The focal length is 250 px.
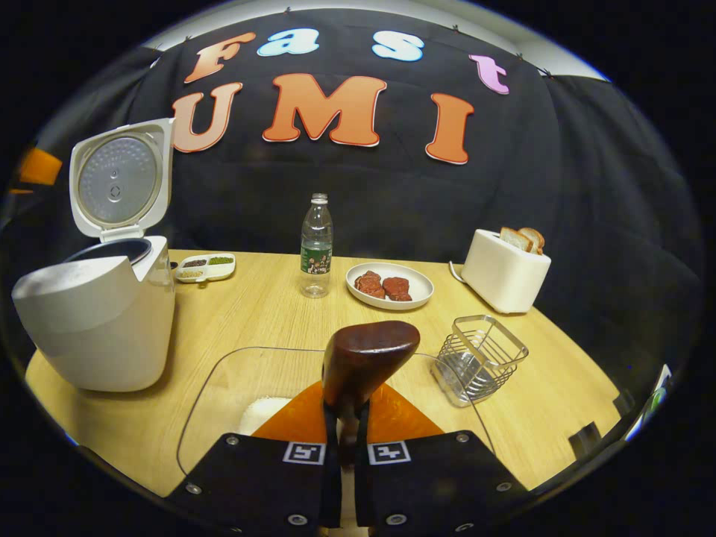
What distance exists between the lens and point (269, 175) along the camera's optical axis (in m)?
0.652

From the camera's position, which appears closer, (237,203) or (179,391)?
(179,391)

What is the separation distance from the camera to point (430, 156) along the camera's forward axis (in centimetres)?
66.2

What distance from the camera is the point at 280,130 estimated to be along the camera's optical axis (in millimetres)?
588

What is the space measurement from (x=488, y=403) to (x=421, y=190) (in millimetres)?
674

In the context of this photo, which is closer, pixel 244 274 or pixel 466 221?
pixel 244 274

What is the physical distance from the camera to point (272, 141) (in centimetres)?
60.1

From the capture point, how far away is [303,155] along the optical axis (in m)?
0.637

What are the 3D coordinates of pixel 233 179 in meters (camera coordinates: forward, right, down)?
(0.641, -0.388, -0.325)

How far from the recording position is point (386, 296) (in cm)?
50.8

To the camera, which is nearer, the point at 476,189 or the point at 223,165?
the point at 223,165

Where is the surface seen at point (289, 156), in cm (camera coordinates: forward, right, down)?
(63.3, -20.3, -38.4)

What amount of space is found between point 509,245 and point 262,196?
27.45 inches

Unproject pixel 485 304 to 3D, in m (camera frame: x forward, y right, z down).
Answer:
(0.510, 0.306, 0.095)

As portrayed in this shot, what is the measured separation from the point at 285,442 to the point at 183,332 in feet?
1.224

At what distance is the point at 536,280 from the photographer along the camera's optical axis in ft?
1.372

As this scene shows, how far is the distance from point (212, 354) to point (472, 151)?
3.041 ft

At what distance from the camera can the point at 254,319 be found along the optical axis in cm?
38.7

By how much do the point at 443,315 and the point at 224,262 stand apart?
1.847 feet

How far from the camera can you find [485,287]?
51.2 cm

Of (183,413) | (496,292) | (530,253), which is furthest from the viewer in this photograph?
(496,292)

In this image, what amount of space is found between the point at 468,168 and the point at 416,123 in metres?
0.242

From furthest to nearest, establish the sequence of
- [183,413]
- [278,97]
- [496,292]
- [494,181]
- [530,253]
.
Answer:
[494,181], [278,97], [496,292], [530,253], [183,413]
